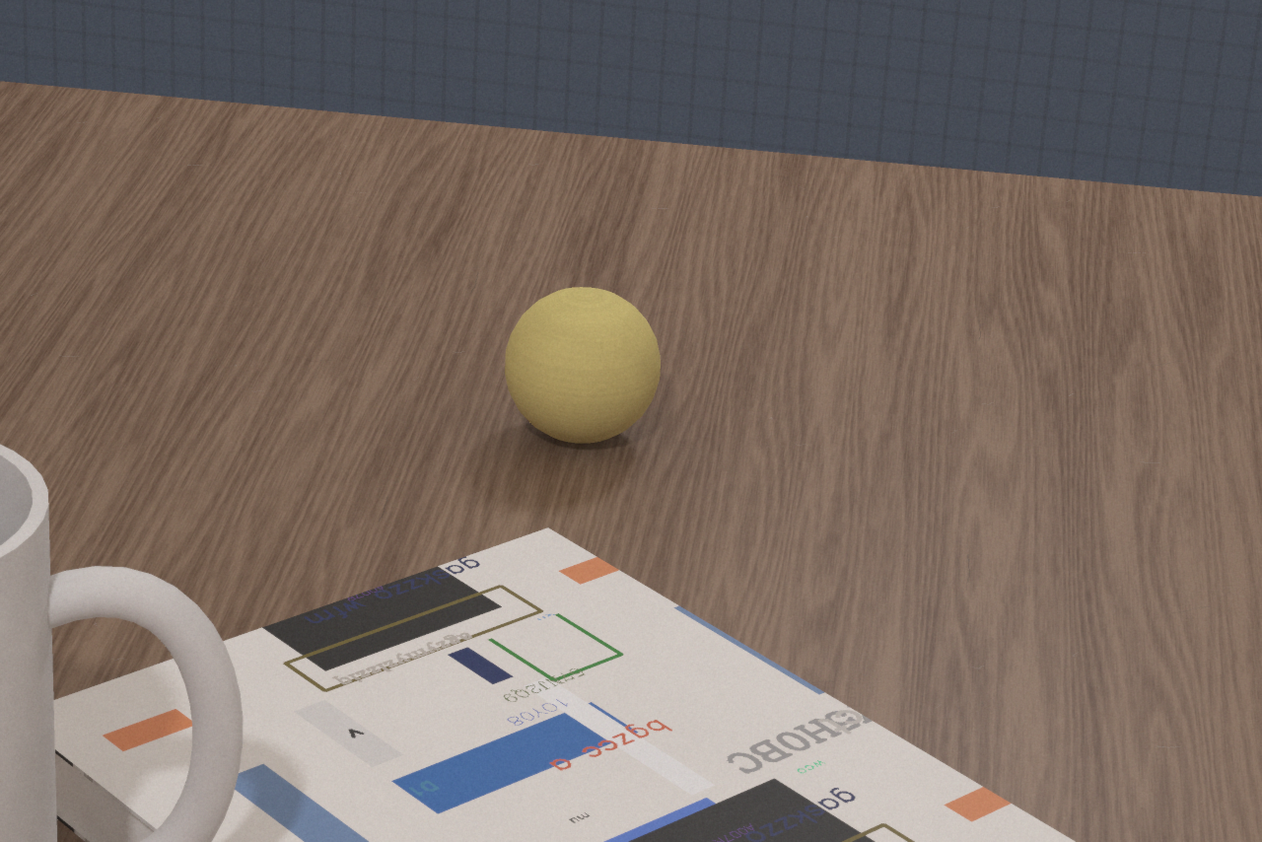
(1) I want to know how far the spot at pixel (1081, 539) is from the camera. (in m) Answer in JSON.
Solution: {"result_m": 0.869}
(2) Estimate how far from the lens the ball @ (582, 365) is. (in m) Answer in JSON.
Solution: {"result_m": 0.878}
(3) What's the range from the camera to the spot at pixel (267, 751) in m? Answer in JSON.
Solution: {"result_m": 0.718}
(4) Depth of the spot at pixel (581, 736) from the viewer in m? Answer in JSON.
Solution: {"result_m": 0.731}
